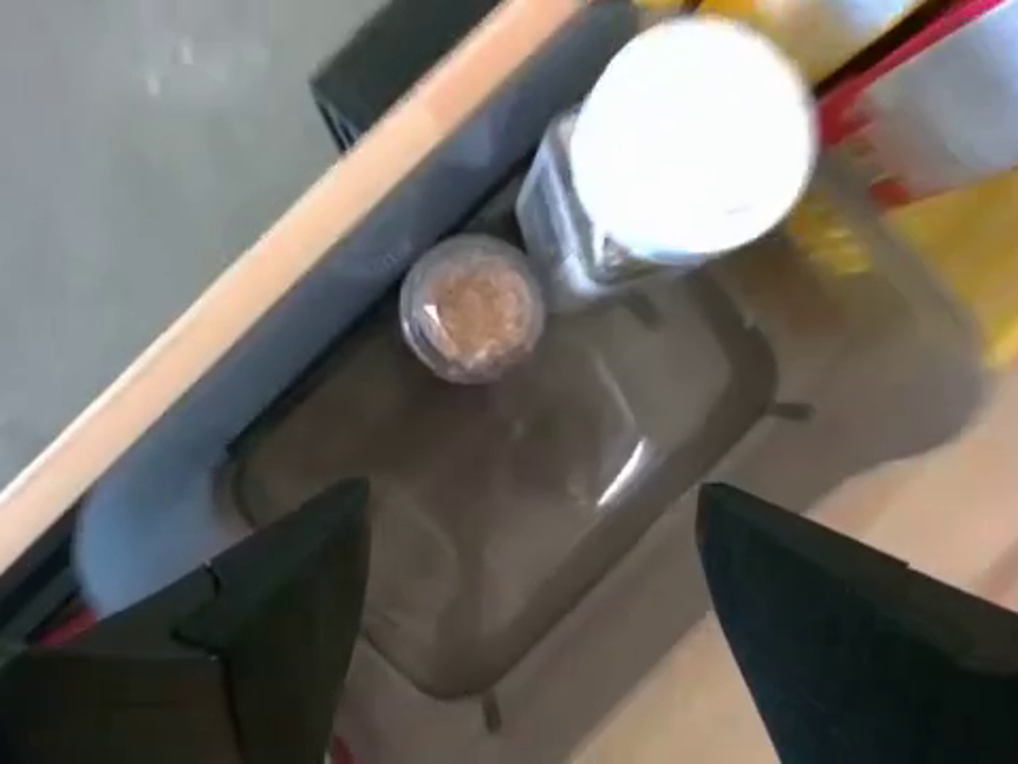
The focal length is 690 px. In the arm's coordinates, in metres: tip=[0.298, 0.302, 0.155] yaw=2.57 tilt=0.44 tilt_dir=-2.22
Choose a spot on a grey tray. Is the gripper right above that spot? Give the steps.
Grey tray: pixel (490, 529)
Going straight down, the gripper lands at: (492, 478)
Offset right in the picture ≈ 0.000 m
Offset up in the picture ≈ -0.018 m
Picture right, in the arm's axes = (cos(yaw), sin(yaw)) = (cos(2.57), sin(2.57)) = (-0.841, 0.541)
Picture up, in the arm's axes = (-sin(yaw), cos(yaw)) = (-0.541, -0.841)
Move = offset right · picture right + offset up · picture up = 0.000 · (-0.841, 0.541) + (-0.018) · (-0.541, -0.841) = (0.010, 0.015) m
Goal = tip + move = (0.298, 0.302) + (0.010, 0.015) = (0.308, 0.317) m
Distance to move = √(0.010² + 0.015²) = 0.018 m
Lined up (within 0.02 m)? 0.018 < 0.02, so yes
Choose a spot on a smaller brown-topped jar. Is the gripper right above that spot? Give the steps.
Smaller brown-topped jar: pixel (469, 308)
Going straight down, the gripper lands at: (492, 478)
Offset right in the picture ≈ -0.009 m
Offset up in the picture ≈ 0.045 m
Picture right, in the arm's axes = (cos(yaw), sin(yaw)) = (cos(2.57), sin(2.57)) = (-0.841, 0.541)
Picture up, in the arm's axes = (-sin(yaw), cos(yaw)) = (-0.541, -0.841)
Move = offset right · picture right + offset up · picture up = -0.009 · (-0.841, 0.541) + 0.045 · (-0.541, -0.841) = (-0.017, -0.043) m
Goal = tip + move = (0.298, 0.302) + (-0.017, -0.043) = (0.281, 0.259) m
Distance to move = √((-0.017)² + (-0.043)²) = 0.046 m
Lined up (within 0.02 m)? 0.046 ≥ 0.02, so no
